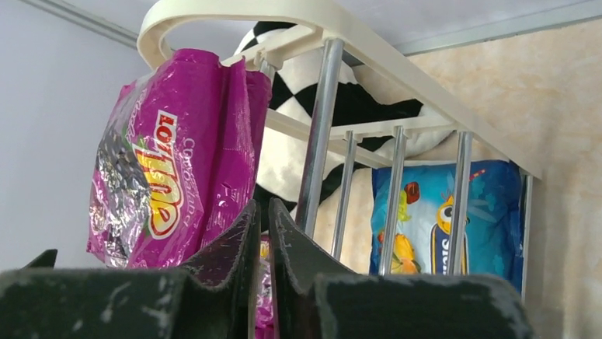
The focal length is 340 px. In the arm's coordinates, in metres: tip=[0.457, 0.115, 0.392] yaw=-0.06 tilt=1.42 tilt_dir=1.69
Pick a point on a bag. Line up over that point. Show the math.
Bag: at (180, 144)
Going straight down, the gripper lands at: (446, 254)
Offset right in the image: about -0.014 m
Offset up in the image: about 0.022 m
Image right, in the arm's axes = (cos(yaw), sin(yaw)) = (cos(-0.06), sin(-0.06)) = (0.998, -0.060)
Image up, in the arm's axes = (-sin(yaw), cos(yaw)) = (0.060, 0.998)
Move = offset right * image right + offset up * image up = -0.014 * (0.998, -0.060) + 0.022 * (0.060, 0.998) = (-0.013, 0.023) m
Target = tip + move = (0.457, 0.115) + (-0.013, 0.023) = (0.444, 0.138) m
Length of the move = sqrt((-0.013)^2 + 0.023^2) = 0.026 m
Already lined up (within 0.02 m)? 0.026 >= 0.02, so no
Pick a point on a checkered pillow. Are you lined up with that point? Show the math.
Checkered pillow: at (359, 109)
Going straight down, the gripper lands at: (446, 254)
Offset right in the image: about -0.131 m
Offset up in the image: about 0.257 m
Image right, in the arm's axes = (cos(yaw), sin(yaw)) = (cos(-0.06), sin(-0.06)) = (0.998, -0.060)
Image up, in the arm's axes = (-sin(yaw), cos(yaw)) = (0.060, 0.998)
Move = offset right * image right + offset up * image up = -0.131 * (0.998, -0.060) + 0.257 * (0.060, 0.998) = (-0.115, 0.264) m
Target = tip + move = (0.457, 0.115) + (-0.115, 0.264) = (0.342, 0.379) m
Length of the move = sqrt((-0.115)^2 + 0.264^2) = 0.288 m
Lined up (within 0.02 m)? 0.288 >= 0.02, so no
